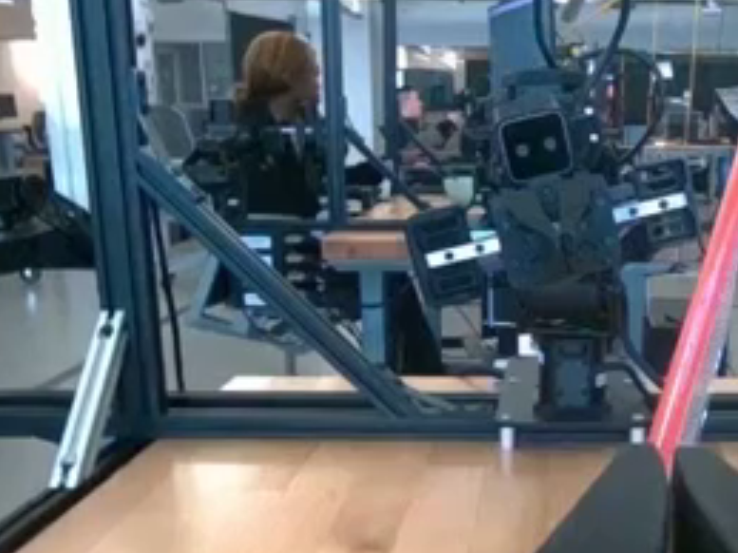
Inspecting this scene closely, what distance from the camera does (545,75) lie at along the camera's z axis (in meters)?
0.575

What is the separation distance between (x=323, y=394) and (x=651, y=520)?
78.7 cm

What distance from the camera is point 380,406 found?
2.659 ft

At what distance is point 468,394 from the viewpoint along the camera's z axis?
0.845 m

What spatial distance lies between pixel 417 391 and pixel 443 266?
25.6 cm

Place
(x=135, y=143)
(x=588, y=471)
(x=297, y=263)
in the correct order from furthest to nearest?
(x=297, y=263) > (x=135, y=143) > (x=588, y=471)

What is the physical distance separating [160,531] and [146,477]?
0.359ft

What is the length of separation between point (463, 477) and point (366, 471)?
75 millimetres

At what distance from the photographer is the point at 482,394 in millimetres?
841

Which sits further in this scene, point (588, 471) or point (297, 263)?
point (297, 263)

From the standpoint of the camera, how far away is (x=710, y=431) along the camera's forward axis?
72.6 cm

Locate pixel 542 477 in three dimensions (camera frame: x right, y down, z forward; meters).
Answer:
(0.129, 0.150, 0.677)

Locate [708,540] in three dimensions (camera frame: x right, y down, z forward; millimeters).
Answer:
(31, 24, 80)

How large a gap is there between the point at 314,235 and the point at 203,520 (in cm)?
158.8

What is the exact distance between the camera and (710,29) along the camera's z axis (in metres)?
4.652

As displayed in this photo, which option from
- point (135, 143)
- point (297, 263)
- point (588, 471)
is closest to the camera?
point (588, 471)

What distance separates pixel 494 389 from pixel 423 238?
0.977 ft

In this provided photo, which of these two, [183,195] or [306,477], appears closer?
[306,477]

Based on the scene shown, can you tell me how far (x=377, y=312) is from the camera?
2.121 metres

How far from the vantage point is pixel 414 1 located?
15.269 ft

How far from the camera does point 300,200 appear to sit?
2.480 m

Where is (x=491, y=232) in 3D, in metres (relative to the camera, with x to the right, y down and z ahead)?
(0.081, -0.029, 0.608)

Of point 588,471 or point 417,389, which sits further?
point 417,389
